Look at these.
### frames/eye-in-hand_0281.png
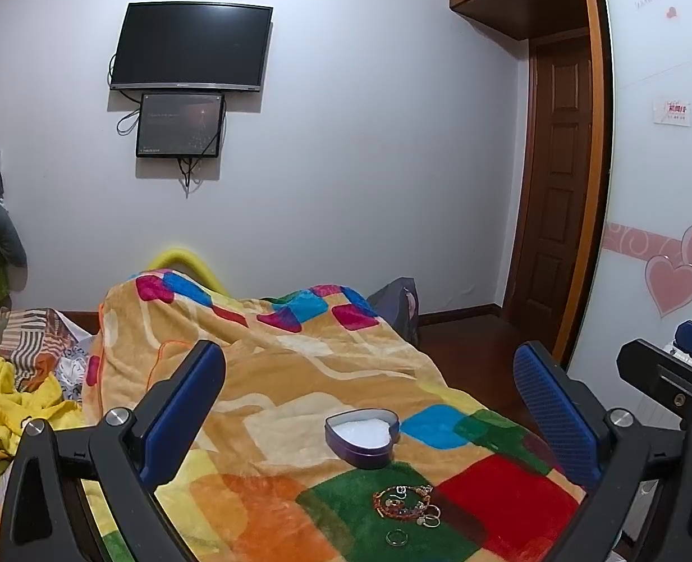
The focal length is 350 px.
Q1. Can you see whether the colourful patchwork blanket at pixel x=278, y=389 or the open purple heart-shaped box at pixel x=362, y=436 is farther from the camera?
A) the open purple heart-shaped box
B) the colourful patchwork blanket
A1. B

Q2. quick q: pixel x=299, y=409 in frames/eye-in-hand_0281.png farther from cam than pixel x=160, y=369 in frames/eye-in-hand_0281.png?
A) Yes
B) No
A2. B

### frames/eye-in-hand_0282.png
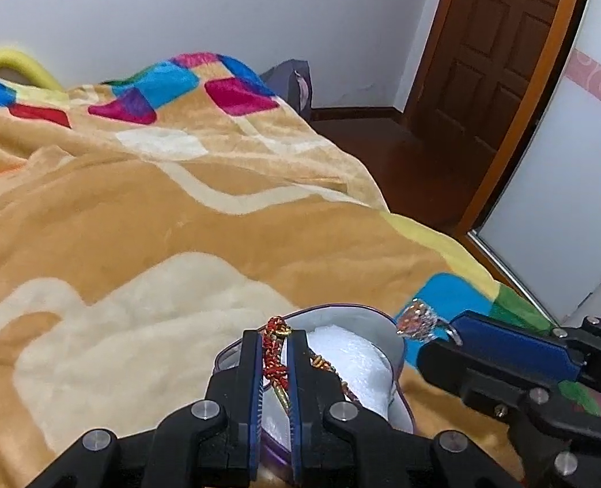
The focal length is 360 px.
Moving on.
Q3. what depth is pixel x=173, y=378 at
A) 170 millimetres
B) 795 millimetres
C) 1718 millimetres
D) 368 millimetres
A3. A

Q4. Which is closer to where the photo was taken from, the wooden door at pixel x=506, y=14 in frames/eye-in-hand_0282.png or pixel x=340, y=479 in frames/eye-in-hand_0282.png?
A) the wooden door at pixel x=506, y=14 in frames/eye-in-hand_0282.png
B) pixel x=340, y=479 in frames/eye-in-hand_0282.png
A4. B

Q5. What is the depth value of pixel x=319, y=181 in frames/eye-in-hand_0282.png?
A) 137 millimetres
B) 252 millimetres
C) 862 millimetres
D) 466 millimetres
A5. D

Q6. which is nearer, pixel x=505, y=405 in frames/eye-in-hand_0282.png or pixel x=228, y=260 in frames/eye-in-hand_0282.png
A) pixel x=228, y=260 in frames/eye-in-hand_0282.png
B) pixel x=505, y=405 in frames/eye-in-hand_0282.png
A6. B

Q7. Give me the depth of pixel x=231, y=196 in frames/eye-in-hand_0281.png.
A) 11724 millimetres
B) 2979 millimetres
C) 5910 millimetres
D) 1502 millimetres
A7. D

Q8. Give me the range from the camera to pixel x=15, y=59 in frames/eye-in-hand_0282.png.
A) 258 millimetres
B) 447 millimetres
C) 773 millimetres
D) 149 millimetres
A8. C

